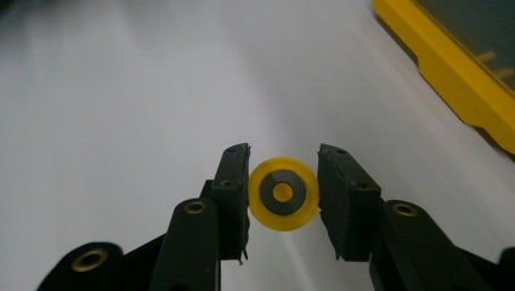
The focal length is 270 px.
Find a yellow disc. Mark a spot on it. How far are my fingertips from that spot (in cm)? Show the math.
Where the fingertips would meet: at (278, 160), depth ~ 11.2 cm
Yellow disc: at (288, 222), depth ~ 8.4 cm
Ahead = object depth - fingertip depth = 8.4 - 11.2 = -2.8 cm
Right of the fingertips ~ 0.1 cm
Down from the fingertips ~ 1.8 cm
Distance = sqrt(ahead**2 + right**2 + down**2) = sqrt((-2.8)**2 + 0.1**2 + 1.8**2) = 3.3 cm
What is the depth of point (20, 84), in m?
0.222
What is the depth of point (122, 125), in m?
0.195
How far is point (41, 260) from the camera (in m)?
0.156
